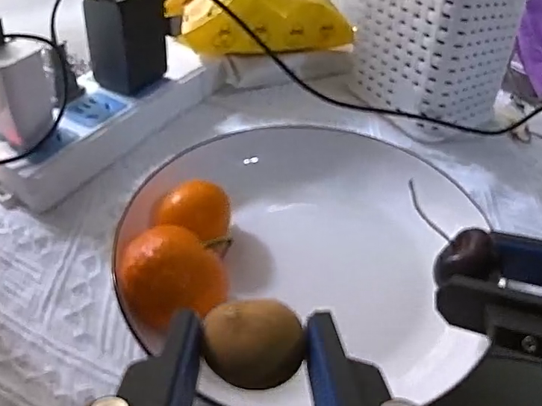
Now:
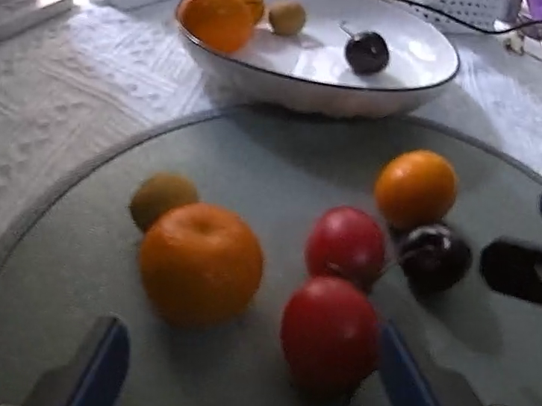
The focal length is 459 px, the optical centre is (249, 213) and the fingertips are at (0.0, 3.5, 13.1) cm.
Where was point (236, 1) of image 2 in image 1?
[196, 255]
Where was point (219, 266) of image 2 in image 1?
out of view
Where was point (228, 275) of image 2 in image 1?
out of view
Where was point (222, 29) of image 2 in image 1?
[185, 309]
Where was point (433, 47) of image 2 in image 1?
[454, 207]
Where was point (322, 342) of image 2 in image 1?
out of view
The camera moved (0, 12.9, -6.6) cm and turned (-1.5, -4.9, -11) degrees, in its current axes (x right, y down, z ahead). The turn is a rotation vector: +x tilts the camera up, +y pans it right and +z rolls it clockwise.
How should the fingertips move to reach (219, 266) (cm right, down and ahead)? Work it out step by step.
In image 1: out of view, so can't triangulate
Depth ≈ 12.9 cm
Right of the camera = (x - centre x) · depth / focal length = (219 - 249) · 12.9 / 459 = -0.8 cm
Down from the camera = (y - centre y) · depth / focal length = (266 - 213) · 12.9 / 459 = 1.5 cm
Offset = (right, down, depth) - fingertips = (-0.8, 1.5, 12.9) - (0.0, 3.5, 13.1) = (-0.8, -2.0, -0.2) cm
If I closed now, would that point be between the fingertips? no
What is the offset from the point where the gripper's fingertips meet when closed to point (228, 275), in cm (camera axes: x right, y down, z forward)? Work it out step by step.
In image 1: out of view, so can't triangulate
Depth ≈ 13.0 cm
Right of the camera = (x - centre x) · depth / focal length = (228 - 249) · 13.0 / 459 = -0.6 cm
Down from the camera = (y - centre y) · depth / focal length = (275 - 213) · 13.0 / 459 = 1.8 cm
Offset = (right, down, depth) - fingertips = (-0.6, 1.8, 13.0) - (0.0, 3.5, 13.1) = (-0.6, -1.7, -0.1) cm
If I closed now, would that point be between the fingertips? maybe
